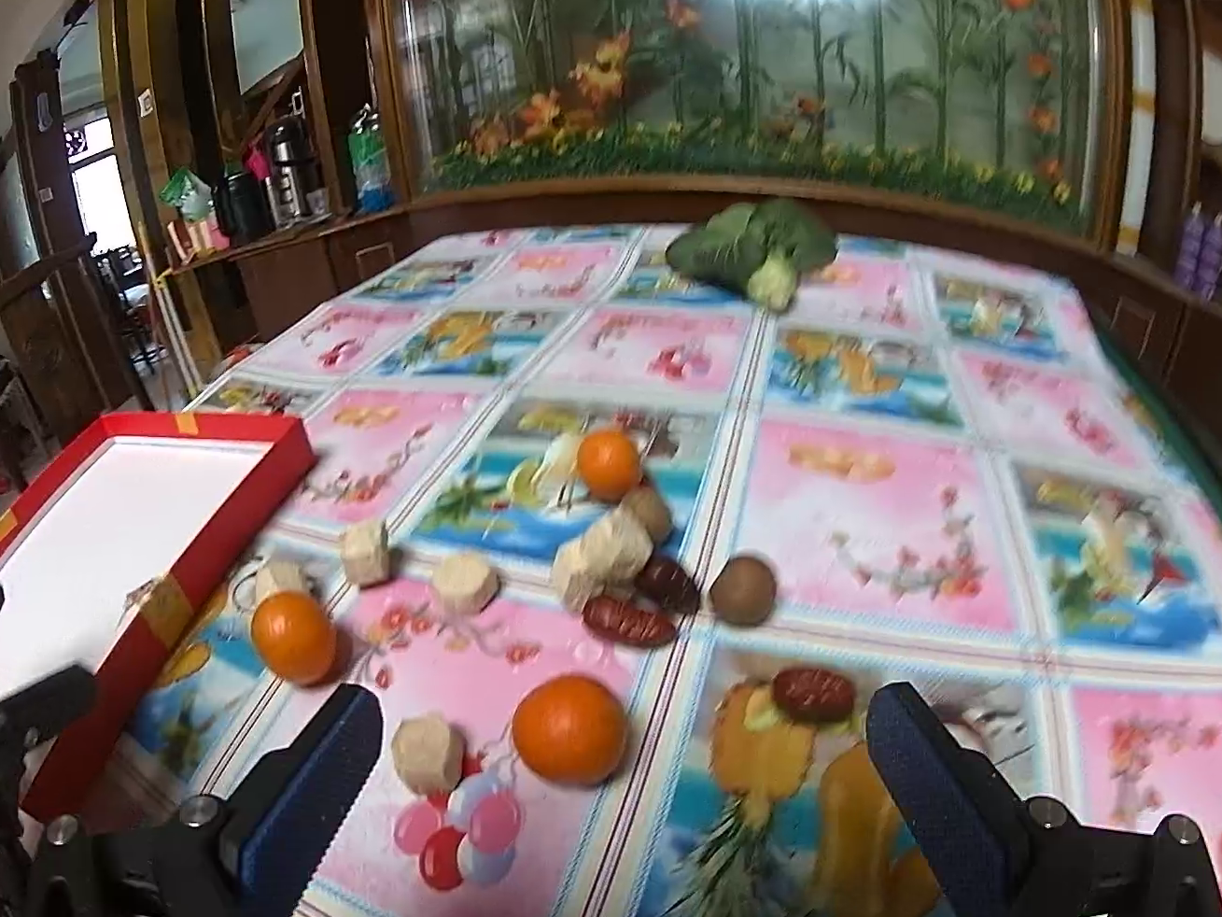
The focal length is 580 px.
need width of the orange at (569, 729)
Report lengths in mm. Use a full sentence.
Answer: The orange at (569, 729) is approximately 32 millimetres in width.
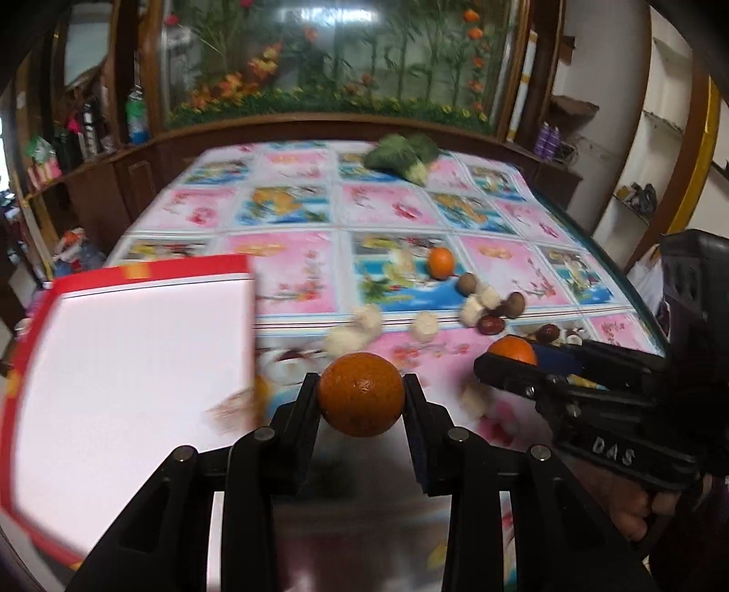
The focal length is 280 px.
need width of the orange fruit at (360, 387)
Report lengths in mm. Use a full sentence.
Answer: The orange fruit at (360, 387) is approximately 33 millimetres in width.
